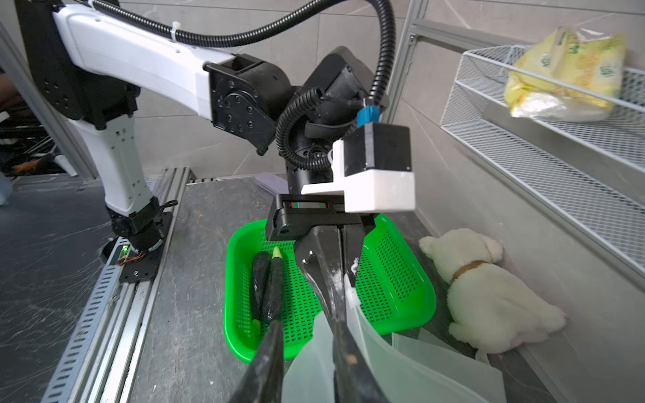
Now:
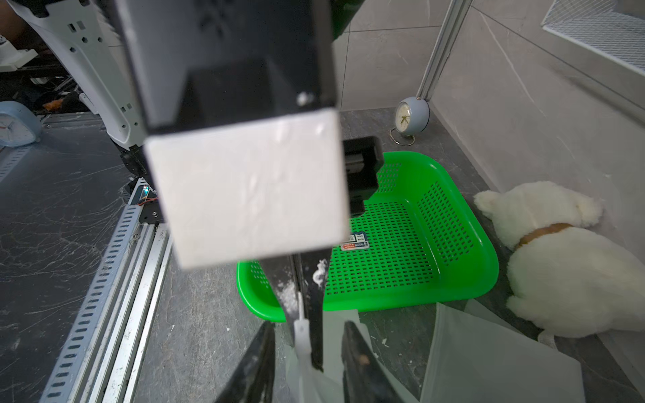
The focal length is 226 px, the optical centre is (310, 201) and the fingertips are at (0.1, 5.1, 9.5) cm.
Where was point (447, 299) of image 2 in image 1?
[401, 329]
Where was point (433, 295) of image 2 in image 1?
[391, 327]
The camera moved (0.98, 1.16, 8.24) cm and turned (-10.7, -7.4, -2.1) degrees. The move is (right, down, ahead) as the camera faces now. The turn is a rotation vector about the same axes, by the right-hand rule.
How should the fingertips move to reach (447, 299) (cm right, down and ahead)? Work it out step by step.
Match in image 1: (401, 329)
Lens distortion: small
With the camera's turn undone = (401, 329) rotated by (10.7, 7.4, 2.1) degrees = (423, 287)
Disparity in x = 423 − 447 = -24 px
Pixels from centre = 423 − 310 = 113 px
Depth = (focal length × move right − pixels from centre × move ahead) ÷ disparity = (226 × 0.98 − 113 × 8.24) ÷ (-24) = (221.48 − 931.12) ÷ (-24) = -709.64 ÷ (-24) = 29.6 cm
Right of the camera ≈ 18.0 cm
Down from the camera ≈ 12.0 cm
Offset = (right, down, depth) − fingertips = (18.0, 12.0, 29.6) − (0.1, 5.1, 9.5) = (17.9, 6.9, 20.1) cm
Between the fingers? no
